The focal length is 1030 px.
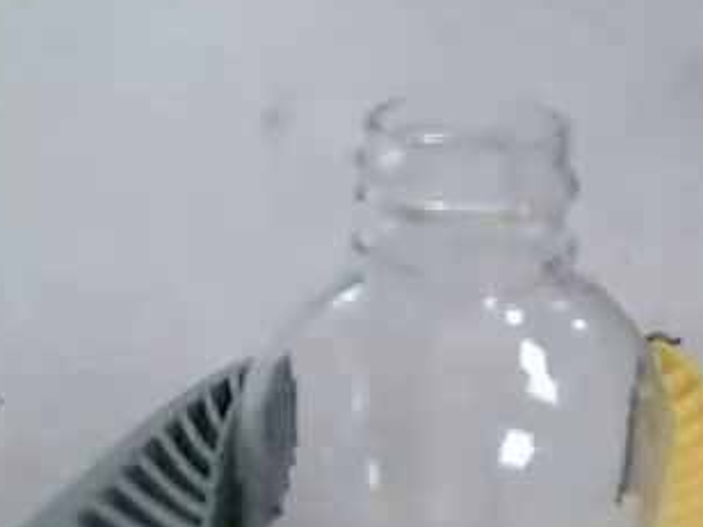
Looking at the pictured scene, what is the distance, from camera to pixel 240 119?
0.32 m

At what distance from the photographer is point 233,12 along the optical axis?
358mm

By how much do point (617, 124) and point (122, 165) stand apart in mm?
150

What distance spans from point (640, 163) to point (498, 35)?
2.85 inches

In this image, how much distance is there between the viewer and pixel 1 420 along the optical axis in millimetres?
265

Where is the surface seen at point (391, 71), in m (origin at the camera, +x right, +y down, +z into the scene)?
(0.013, -0.062, 0.327)

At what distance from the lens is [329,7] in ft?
1.16

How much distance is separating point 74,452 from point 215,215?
0.252 ft

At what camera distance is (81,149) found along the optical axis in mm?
323

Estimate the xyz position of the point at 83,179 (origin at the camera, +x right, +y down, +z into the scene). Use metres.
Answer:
(-0.081, -0.026, 0.315)

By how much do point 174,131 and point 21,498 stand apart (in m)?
0.12

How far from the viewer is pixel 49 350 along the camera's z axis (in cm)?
27.6

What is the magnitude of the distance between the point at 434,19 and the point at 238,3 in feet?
0.23

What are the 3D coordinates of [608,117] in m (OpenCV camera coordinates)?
(0.077, -0.043, 0.301)

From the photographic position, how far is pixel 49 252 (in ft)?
0.98

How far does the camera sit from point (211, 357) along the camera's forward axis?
26.6 cm

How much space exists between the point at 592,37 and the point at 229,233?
133 millimetres

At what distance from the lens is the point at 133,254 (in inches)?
11.54
